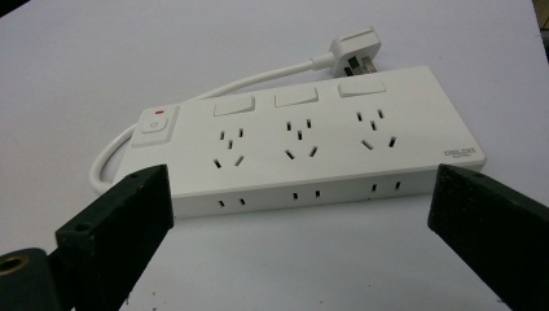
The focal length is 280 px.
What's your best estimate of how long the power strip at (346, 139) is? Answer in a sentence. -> The object referred to as the power strip at (346, 139) is roughly 20.9cm long.
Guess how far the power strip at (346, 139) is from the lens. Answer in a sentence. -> Relative to the camera, the power strip at (346, 139) sits at a depth of 16.4cm.
